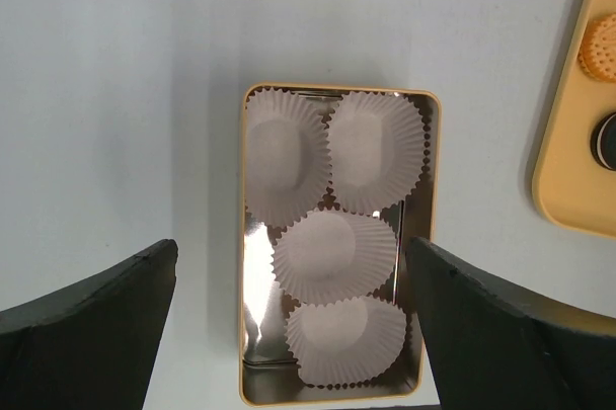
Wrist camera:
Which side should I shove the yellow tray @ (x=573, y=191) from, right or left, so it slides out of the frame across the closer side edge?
Left.
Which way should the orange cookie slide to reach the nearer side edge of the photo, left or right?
Right.
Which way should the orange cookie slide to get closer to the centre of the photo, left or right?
Left.
